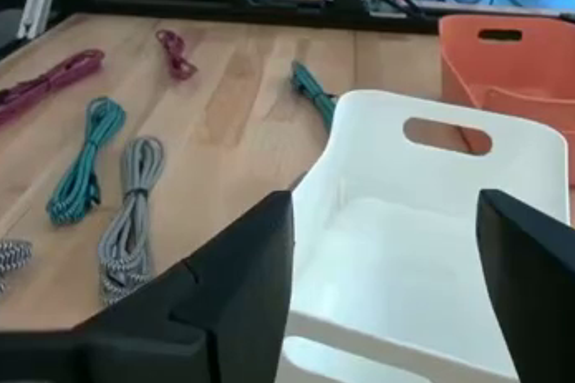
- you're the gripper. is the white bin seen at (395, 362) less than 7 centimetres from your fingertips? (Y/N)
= N
